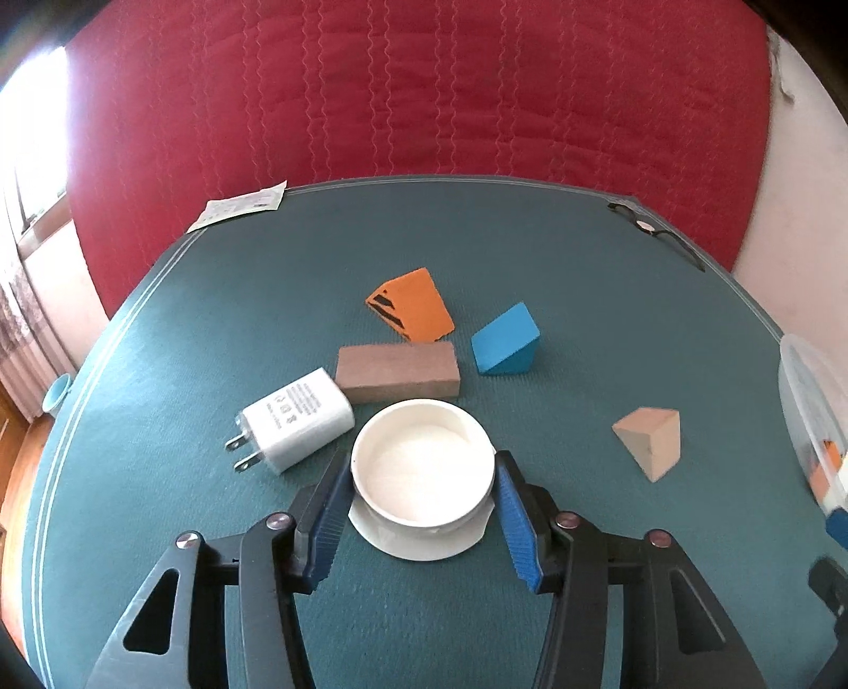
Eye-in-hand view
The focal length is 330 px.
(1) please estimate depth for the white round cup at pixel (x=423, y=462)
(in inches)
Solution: Looks like 4.5 inches.
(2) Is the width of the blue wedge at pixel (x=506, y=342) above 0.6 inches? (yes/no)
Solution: Yes.
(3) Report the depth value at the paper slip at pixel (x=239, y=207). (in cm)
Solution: The depth is 36.7 centimetres.
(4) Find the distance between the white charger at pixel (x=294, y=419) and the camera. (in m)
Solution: 0.126 metres.
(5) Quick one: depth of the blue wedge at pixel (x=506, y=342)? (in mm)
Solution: Its depth is about 167 millimetres.
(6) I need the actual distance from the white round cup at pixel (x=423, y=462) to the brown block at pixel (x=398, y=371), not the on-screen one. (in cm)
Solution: I'd say 5.4 centimetres.
